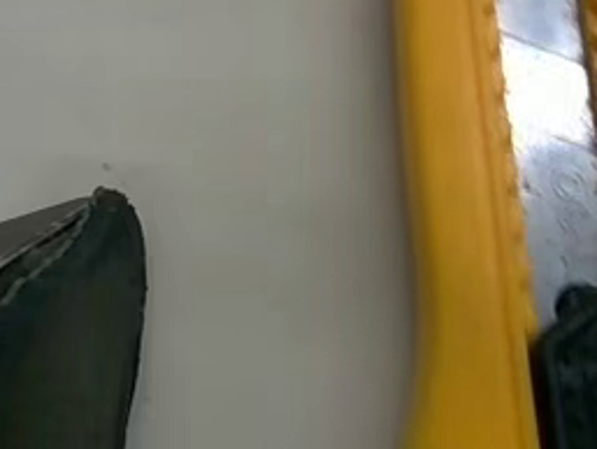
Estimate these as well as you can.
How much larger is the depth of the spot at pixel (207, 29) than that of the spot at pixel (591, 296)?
25 mm farther.

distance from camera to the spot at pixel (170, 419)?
Around 97 mm.

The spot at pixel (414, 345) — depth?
96 mm.

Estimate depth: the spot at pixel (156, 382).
99 mm from the camera.

